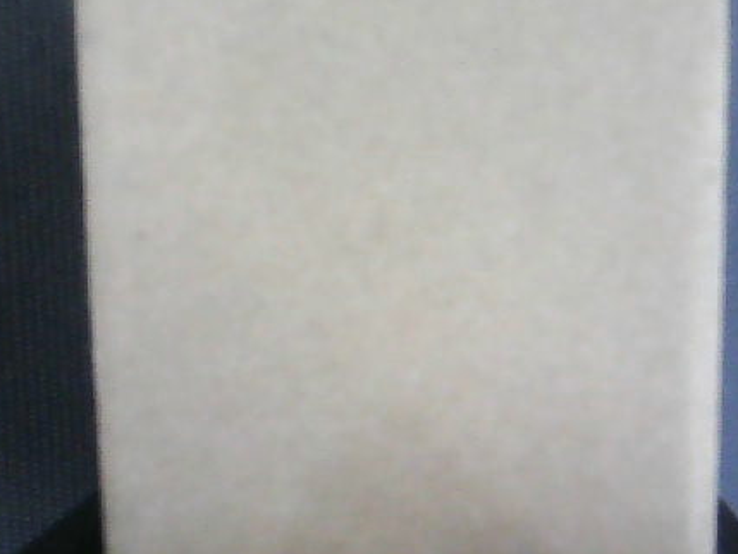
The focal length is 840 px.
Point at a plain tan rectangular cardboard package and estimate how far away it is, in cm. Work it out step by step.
Position in the image: (405, 150)
Edge pixels: (95, 323), (718, 323)
Apparent size = 718 - 95 = 623 px
Actual size ~ 5.4 cm
Depth = focal length * actual size / apparent size = 840 * 5.4 / 623 = 7.3 cm
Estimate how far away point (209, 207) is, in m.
0.073
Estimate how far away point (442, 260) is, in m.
0.073
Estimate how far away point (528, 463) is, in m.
0.073
